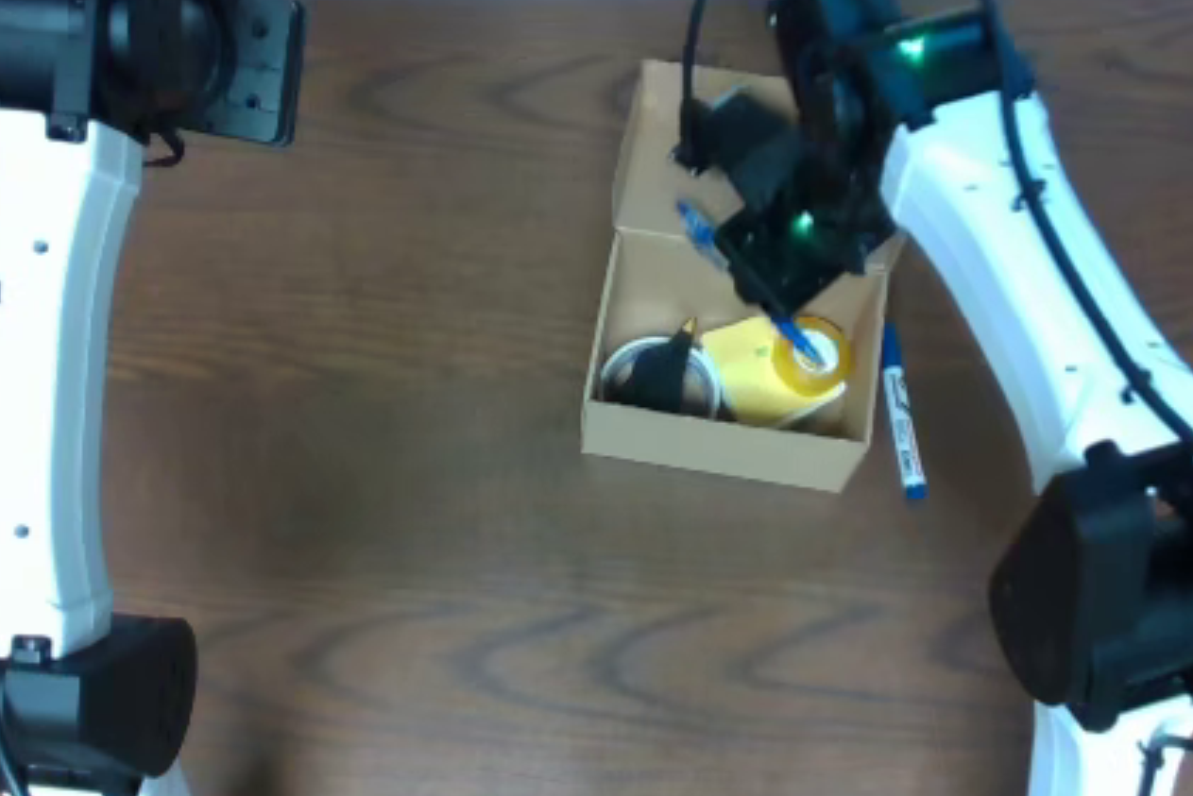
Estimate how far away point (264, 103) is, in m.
0.595
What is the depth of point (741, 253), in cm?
73.5
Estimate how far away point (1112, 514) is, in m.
0.469
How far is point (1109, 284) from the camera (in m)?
0.518
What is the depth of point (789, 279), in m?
0.738
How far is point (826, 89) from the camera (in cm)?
59.5
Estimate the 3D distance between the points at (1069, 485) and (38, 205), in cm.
37.0
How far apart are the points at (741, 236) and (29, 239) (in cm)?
42.4
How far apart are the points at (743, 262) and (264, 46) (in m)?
0.289
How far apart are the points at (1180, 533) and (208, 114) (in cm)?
46.3
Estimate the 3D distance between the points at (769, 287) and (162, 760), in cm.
41.4
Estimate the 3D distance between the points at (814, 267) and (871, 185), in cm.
13.7
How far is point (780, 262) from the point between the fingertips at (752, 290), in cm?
10.4
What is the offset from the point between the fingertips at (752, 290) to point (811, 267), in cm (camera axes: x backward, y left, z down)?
10.3, -1.9, 0.1
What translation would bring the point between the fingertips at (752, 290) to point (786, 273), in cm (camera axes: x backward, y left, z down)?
10.5, -0.4, 0.4
